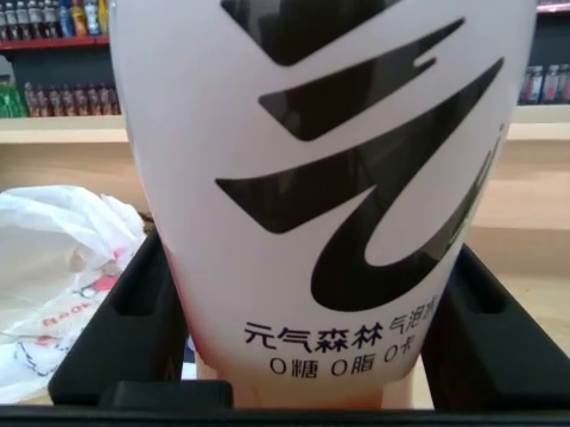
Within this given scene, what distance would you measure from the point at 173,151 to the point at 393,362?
0.198ft

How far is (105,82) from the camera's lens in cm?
203.3

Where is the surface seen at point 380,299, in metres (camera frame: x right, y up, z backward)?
(0.016, -0.015, -0.068)

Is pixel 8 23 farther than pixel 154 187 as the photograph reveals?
Yes

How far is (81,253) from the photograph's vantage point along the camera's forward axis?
0.518m

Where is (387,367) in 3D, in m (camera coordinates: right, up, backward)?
(0.021, -0.031, -0.080)

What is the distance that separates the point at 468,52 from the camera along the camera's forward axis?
0.051 m

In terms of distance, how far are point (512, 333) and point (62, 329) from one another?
1.464ft

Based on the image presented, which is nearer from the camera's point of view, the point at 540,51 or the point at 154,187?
the point at 154,187

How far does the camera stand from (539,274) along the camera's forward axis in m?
0.466

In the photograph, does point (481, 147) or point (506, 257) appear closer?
point (481, 147)

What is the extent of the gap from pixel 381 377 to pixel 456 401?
1.5 cm

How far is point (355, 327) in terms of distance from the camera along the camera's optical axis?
7.0cm

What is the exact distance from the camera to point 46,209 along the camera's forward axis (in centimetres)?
47.6

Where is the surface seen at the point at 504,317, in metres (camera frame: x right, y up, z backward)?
(0.044, -0.021, -0.080)

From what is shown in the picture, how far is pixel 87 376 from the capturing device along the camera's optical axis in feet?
0.211

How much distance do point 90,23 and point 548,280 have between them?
2.038 meters

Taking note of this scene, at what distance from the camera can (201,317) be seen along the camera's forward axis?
7.7 centimetres

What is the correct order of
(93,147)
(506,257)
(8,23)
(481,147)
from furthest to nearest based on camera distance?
(8,23)
(93,147)
(506,257)
(481,147)

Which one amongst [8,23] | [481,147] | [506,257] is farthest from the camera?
[8,23]

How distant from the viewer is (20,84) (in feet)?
6.622

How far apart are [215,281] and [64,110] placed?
7.158ft
